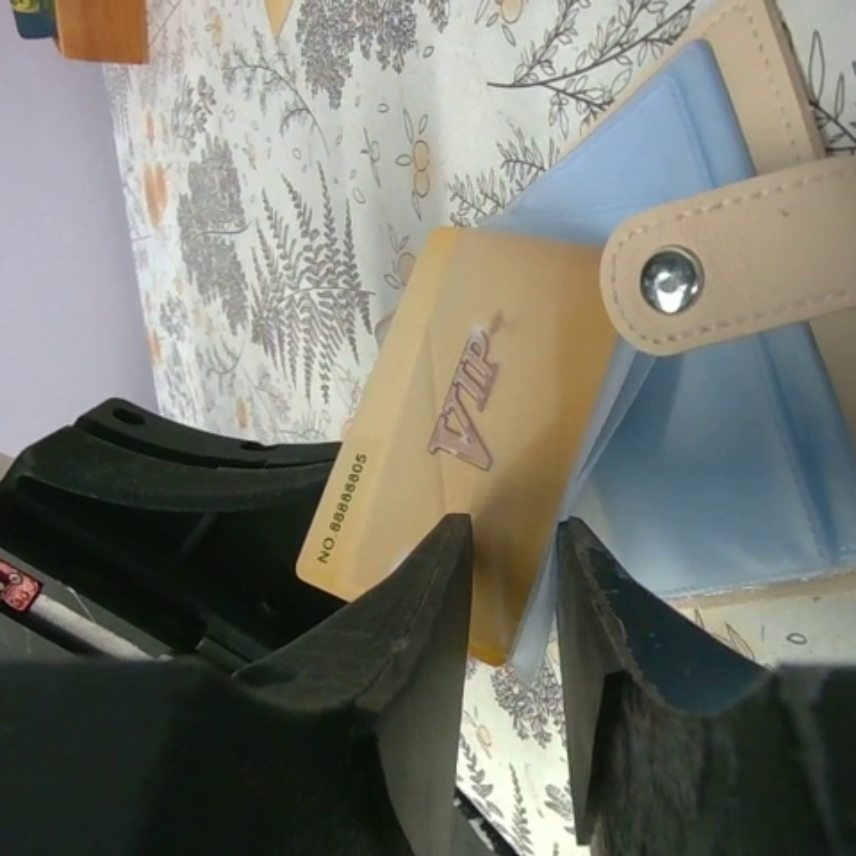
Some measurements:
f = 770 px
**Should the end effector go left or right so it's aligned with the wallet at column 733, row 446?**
right

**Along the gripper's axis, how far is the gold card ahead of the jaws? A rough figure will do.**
2 cm

